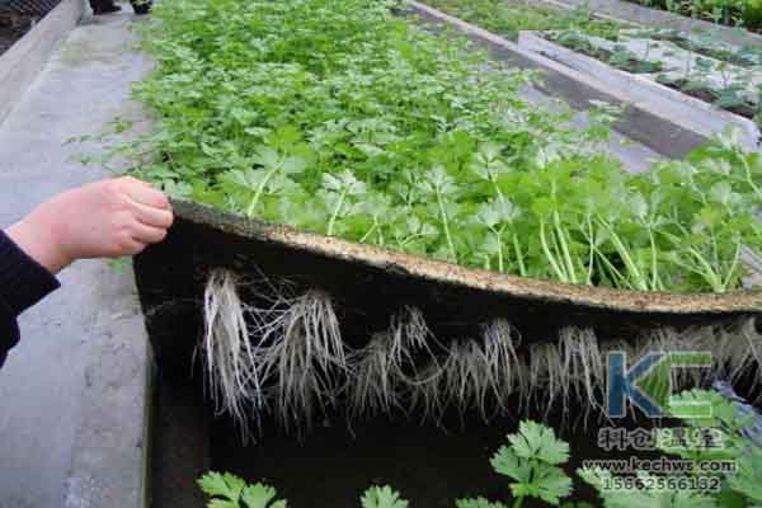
**Let me know whether the white root at (229, 349) exceeds 0.04m in width.**
yes

**Depth estimate for the white root at (229, 349), please. Give it in meters.**
1.41m

**Can u tell how long the white root at (229, 349) is
Give it in meters.**
0.23m

**Checking: how far is the plant stem at (446, 226) from my camera right now? Give it in meters.**
1.51m

